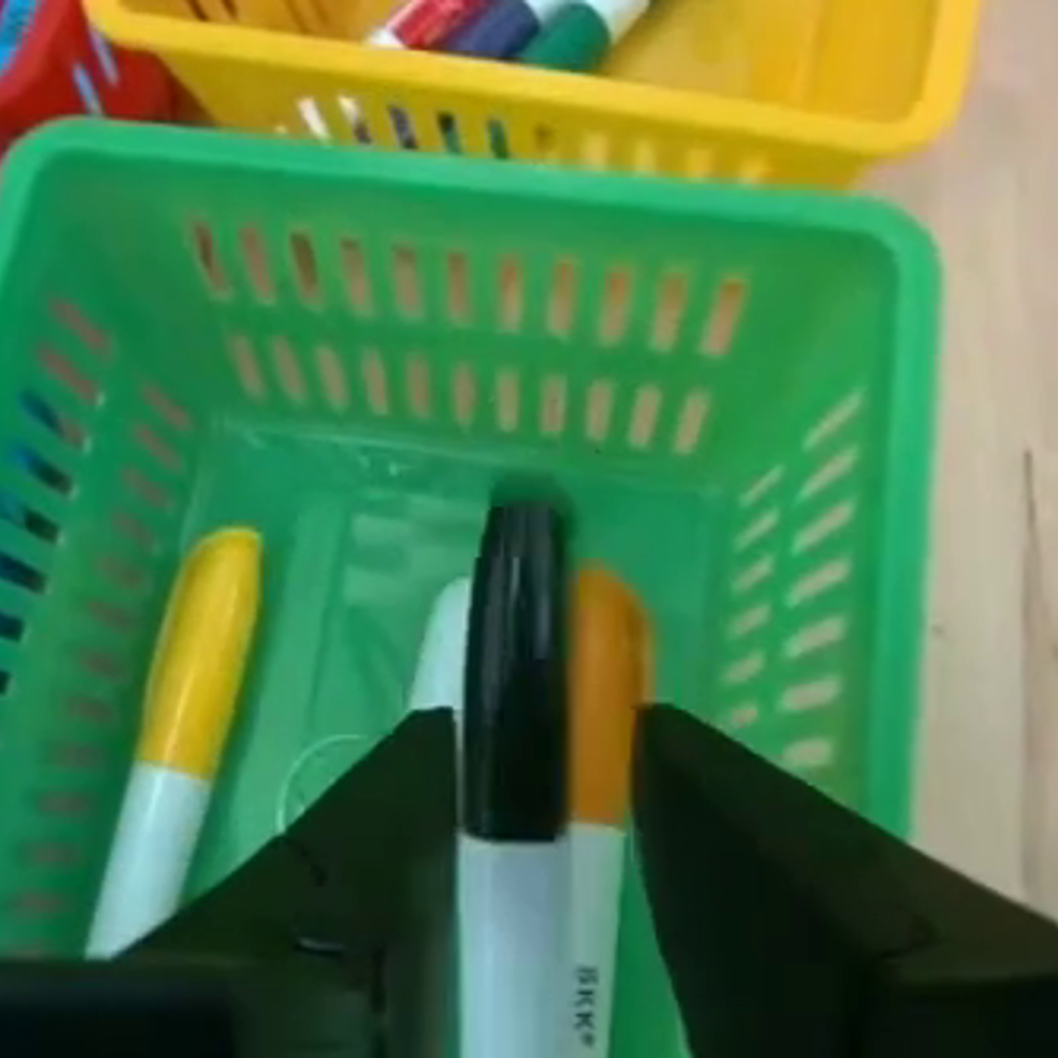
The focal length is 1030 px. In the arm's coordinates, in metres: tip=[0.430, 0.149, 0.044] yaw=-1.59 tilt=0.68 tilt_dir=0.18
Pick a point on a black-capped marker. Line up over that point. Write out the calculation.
Black-capped marker: at (517, 796)
Going straight down, the gripper lands at: (566, 780)
Error right in the picture ≈ -0.006 m
Error up in the picture ≈ -0.002 m
Picture right, in the arm's axes = (cos(yaw), sin(yaw)) = (cos(-1.59), sin(-1.59)) = (-0.019, -1.000)
Picture up, in the arm's axes = (-sin(yaw), cos(yaw)) = (1.000, -0.019)
Move = error right × picture right + error up × picture up = -0.006 × (-0.019, -1.000) + (-0.002) × (1.000, -0.019) = (-0.002, 0.006) m
New position = tip + move = (0.430, 0.149) + (-0.002, 0.006) = (0.428, 0.155) m
Distance to move = √((-0.002)² + 0.006²) = 0.006 m
Lined up already (within 0.02 m)? 0.006 < 0.02, so yes
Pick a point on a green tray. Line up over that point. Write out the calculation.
Green tray: at (834, 416)
Going straight down, the gripper lands at: (566, 780)
Error right in the picture ≈ 0.035 m
Error up in the picture ≈ 0.043 m
Picture right, in the arm's axes = (cos(yaw), sin(yaw)) = (cos(-1.59), sin(-1.59)) = (-0.019, -1.000)
Picture up, in the arm's axes = (-sin(yaw), cos(yaw)) = (1.000, -0.019)
Move = error right × picture right + error up × picture up = 0.035 × (-0.019, -1.000) + 0.043 × (1.000, -0.019) = (0.042, -0.036) m
New position = tip + move = (0.430, 0.149) + (0.042, -0.036) = (0.472, 0.113) m
Distance to move = √(0.042² + (-0.036)²) = 0.055 m
Lined up already (within 0.02 m)? 0.055 ≥ 0.02, so no
